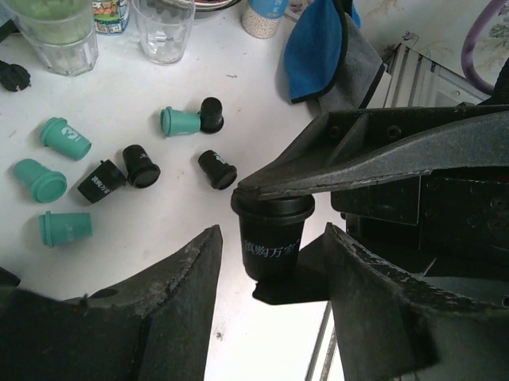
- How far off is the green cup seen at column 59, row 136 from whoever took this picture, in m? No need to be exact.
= 0.32
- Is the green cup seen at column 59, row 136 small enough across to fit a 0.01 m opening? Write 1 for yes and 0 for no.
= 0
